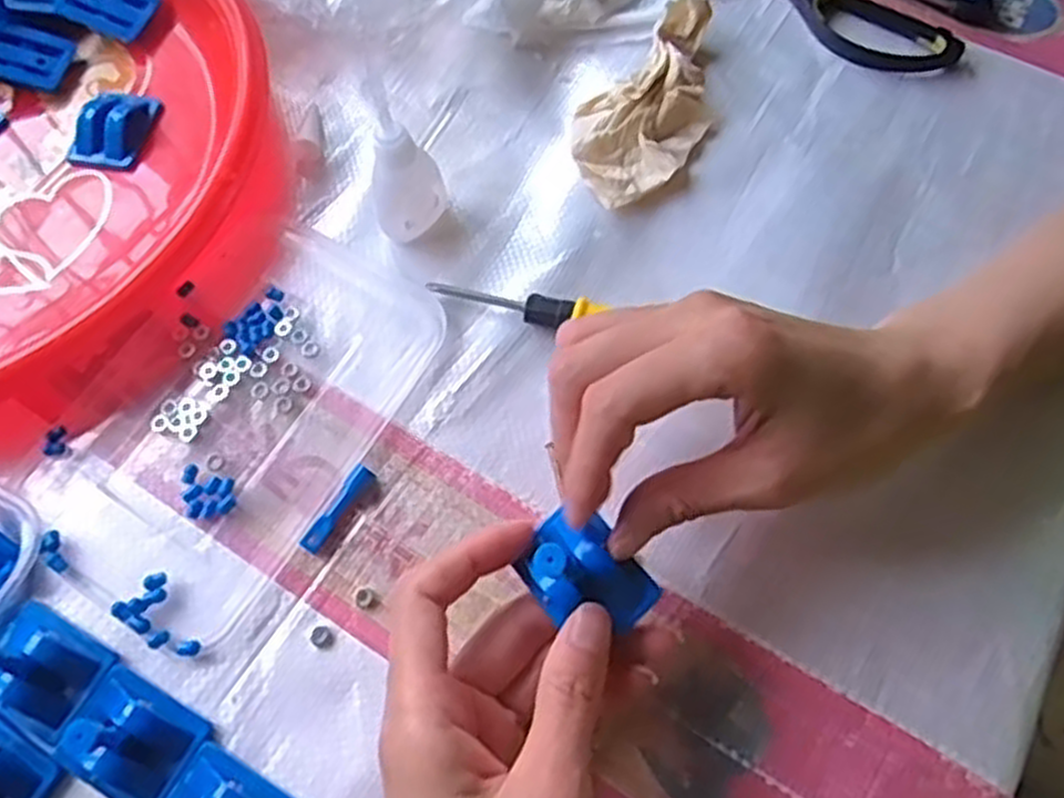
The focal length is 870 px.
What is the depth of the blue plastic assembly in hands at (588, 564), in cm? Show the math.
Edges: (539, 524), (629, 632)
True size ~ 4.6 cm
Apparent size = sqrt((629 - 539)**2 + (632 - 524)**2) = 141 px
Depth = focal length * true size / apparent size = 870 * 4.6 / 141 = 28.4 cm
